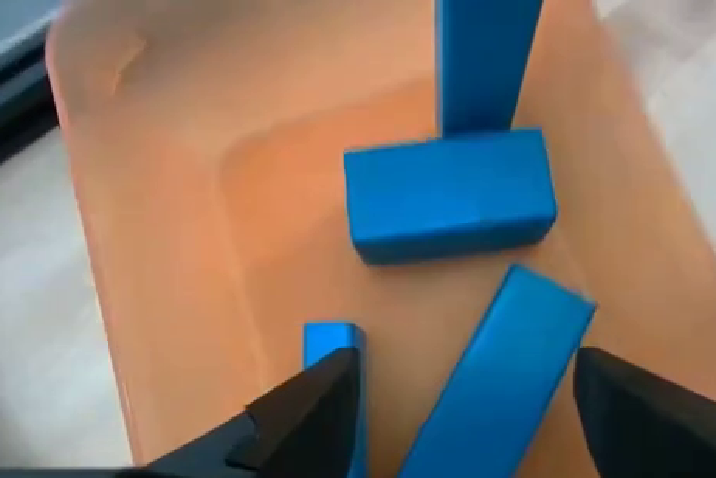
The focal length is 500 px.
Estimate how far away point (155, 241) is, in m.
0.157
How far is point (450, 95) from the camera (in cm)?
14.6
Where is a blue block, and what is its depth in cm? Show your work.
Pixel: (447, 196)
Endpoints: (347, 210), (550, 183)
Size in the image = sqrt((550 - 347)^2 + (210 - 183)^2) = 205 px
Actual size ≈ 6.0 cm
Depth = focal length * actual size / size in the image = 500 * 6.0 / 205 = 14.6 cm
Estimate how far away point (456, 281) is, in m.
0.173
